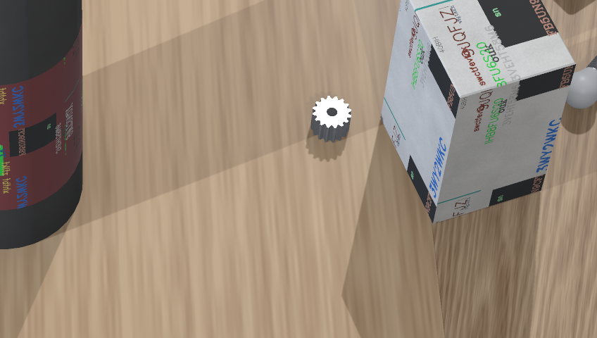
How far away does the box seen at x=475, y=100 sit from the point where this was shot, in metres?
1.30m.

Of the two, the spot at pixel x=86, y=24 and the spot at pixel x=52, y=28, which one is farther back?
The spot at pixel x=86, y=24.

How far is the gear seen at x=331, y=119 from me, looking through this camera, in metres?
1.41m.

So how far away from us is the spot at pixel x=579, y=317 in this picture, in metres?
1.37m.

In the actual world, the gear seen at x=331, y=119 is how far from the box seen at x=475, y=100, in metres?
0.13m.

